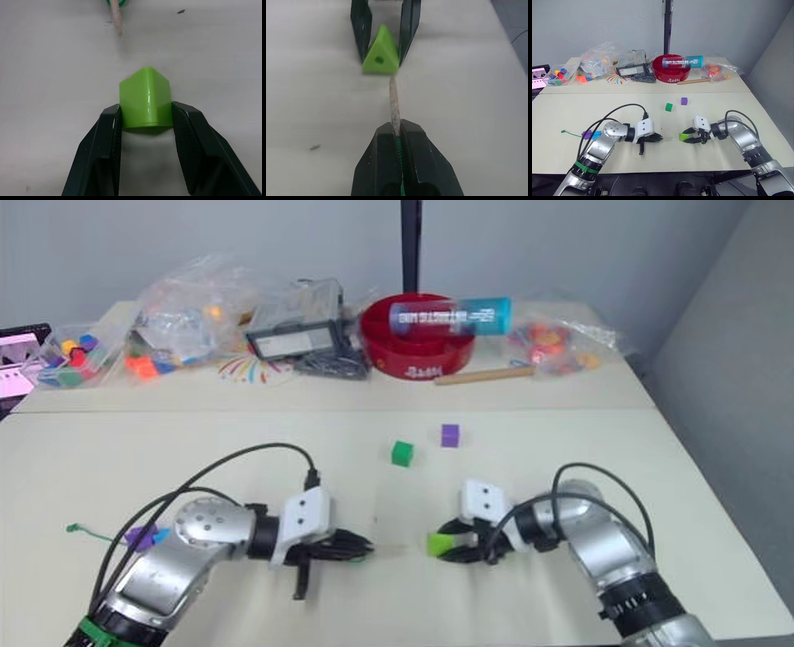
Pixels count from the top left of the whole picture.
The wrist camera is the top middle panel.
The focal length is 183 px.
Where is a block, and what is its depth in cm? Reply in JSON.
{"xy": [380, 50], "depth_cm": 14.8}
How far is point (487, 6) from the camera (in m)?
0.21
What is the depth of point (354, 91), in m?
0.15
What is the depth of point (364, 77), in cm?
16.1
